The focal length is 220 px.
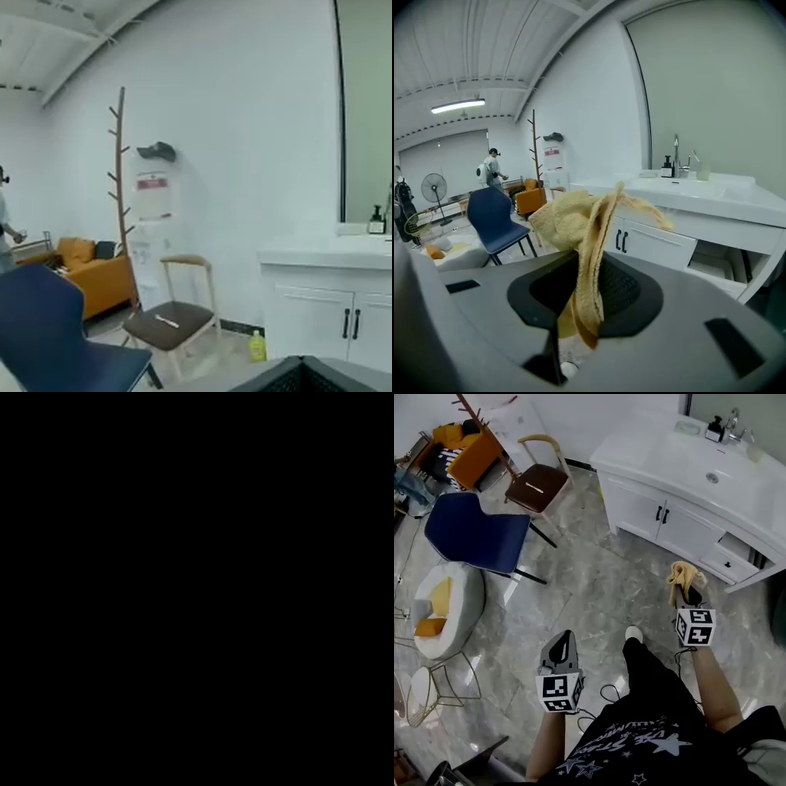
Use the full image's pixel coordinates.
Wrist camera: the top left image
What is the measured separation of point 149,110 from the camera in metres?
1.917

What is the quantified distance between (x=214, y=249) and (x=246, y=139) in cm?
73.8

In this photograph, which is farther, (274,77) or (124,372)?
(274,77)

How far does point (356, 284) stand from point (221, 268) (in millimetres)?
1019

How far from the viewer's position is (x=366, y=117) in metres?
1.004

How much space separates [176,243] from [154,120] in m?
0.972

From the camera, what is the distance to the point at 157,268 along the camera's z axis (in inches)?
58.23

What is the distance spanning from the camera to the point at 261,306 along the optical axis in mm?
1279

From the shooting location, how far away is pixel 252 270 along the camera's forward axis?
4.300ft

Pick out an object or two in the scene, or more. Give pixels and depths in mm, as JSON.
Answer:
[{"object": "cabinet", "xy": [357, 324], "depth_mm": 514}]

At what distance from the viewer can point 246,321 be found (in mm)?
1362

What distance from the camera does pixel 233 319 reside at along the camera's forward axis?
1434mm

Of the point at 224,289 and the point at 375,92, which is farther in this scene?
the point at 224,289

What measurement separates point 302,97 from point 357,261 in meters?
0.967

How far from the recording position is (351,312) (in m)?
0.531

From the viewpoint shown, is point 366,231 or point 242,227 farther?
point 242,227

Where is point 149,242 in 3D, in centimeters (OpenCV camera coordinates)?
(-30.0, 28.3, 148.2)

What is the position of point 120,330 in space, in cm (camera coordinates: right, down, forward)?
(-70.7, 105.1, 175.4)
